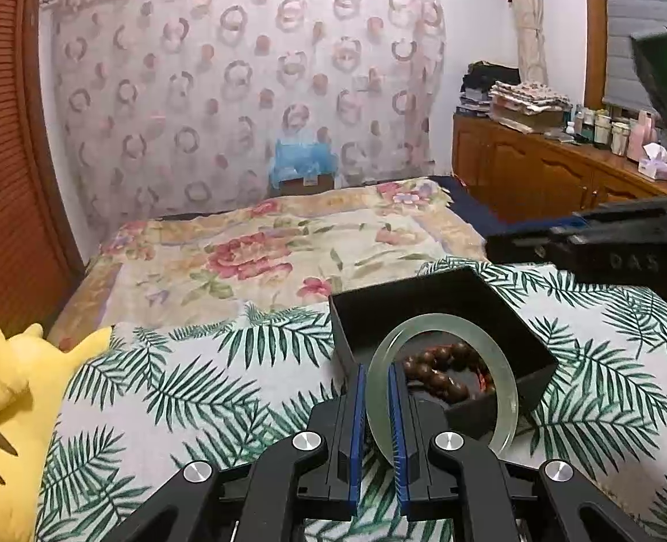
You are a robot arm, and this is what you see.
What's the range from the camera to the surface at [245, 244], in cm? Approx. 113.8 cm.
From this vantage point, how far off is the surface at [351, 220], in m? Approx. 1.215 m.
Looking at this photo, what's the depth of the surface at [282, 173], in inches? Approx. 76.2 in.
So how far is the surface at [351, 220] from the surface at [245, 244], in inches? Approx. 14.5 in.
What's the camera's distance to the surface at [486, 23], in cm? Approx. 168.8 cm.
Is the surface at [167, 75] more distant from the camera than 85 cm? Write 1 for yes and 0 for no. 1
